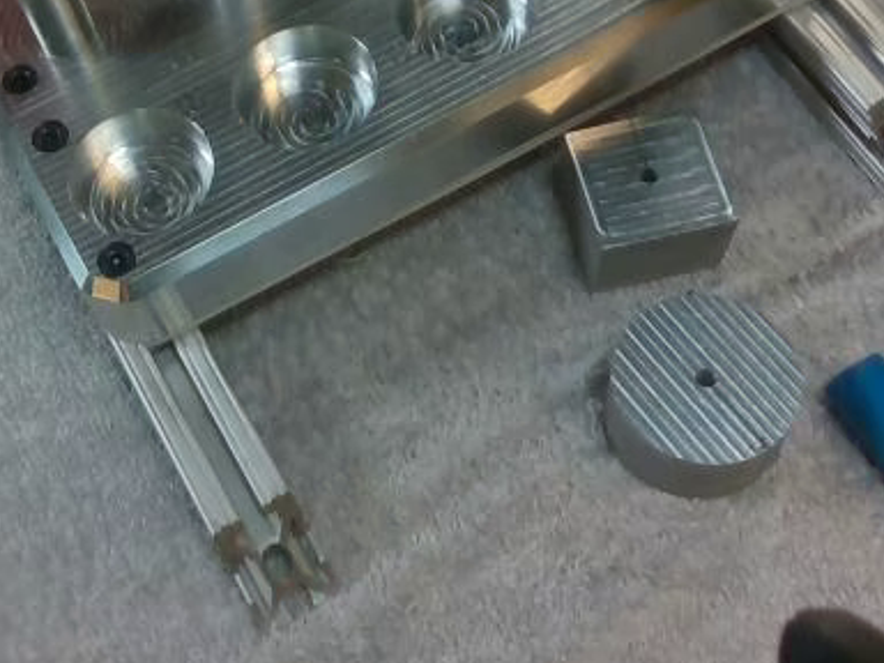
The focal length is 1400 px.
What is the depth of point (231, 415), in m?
0.39
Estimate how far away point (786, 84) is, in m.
0.44
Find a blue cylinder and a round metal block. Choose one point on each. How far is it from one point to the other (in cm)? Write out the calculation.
Blue cylinder: at (871, 401), depth ~ 37.9 cm
Round metal block: at (703, 394), depth ~ 37.1 cm
Gap in the image plane ~ 4.7 cm
Depth gap = 37.9 - 37.1 = 0.8 cm
Total distance = sqrt(gap in the image plane**2 + depth gap**2) = sqrt(4.7**2 + 0.8**2) = 4.8 cm
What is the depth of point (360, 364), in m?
0.41
